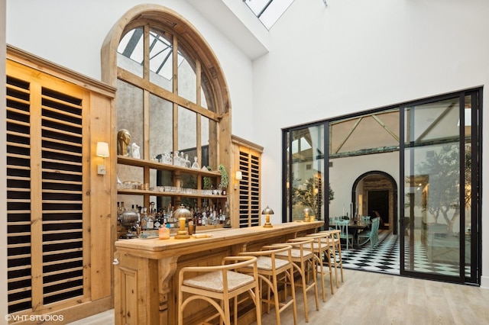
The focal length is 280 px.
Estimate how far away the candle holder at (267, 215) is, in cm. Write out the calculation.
Endpoints: (267, 205), (267, 227)
Physical size ≈ 27.0 cm
Size in the image = 227 - 205 = 22 px
Distance from the camera = focal length · physical size / size in the image = 280 · 27.0 / 22 = 343.6 cm
